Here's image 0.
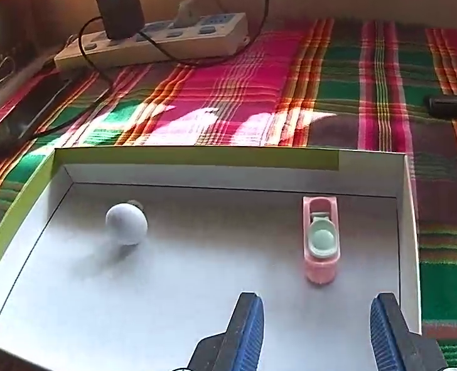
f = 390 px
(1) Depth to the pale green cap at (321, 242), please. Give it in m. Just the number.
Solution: 0.179
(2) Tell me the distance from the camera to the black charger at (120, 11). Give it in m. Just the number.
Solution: 0.429
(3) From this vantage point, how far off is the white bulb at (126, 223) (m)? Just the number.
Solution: 0.220
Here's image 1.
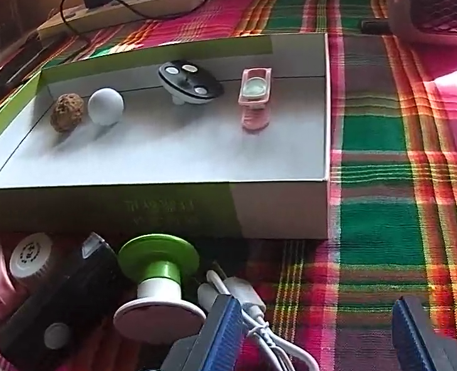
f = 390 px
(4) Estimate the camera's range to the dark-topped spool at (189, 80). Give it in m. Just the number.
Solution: 0.255
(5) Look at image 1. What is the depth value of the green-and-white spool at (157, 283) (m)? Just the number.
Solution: 0.137
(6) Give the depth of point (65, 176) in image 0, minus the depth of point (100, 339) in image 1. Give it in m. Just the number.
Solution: 0.131
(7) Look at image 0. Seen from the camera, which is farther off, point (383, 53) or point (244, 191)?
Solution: point (383, 53)
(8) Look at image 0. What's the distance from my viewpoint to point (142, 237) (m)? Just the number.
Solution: 0.228
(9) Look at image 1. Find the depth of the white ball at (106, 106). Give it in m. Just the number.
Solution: 0.257
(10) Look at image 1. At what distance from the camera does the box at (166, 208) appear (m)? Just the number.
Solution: 0.166
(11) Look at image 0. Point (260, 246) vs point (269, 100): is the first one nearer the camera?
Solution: yes
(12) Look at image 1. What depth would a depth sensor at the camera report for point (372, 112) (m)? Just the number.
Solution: 0.226
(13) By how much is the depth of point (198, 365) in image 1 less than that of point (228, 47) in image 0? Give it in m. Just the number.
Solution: 0.316
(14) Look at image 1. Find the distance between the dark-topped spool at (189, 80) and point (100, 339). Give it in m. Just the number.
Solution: 0.172
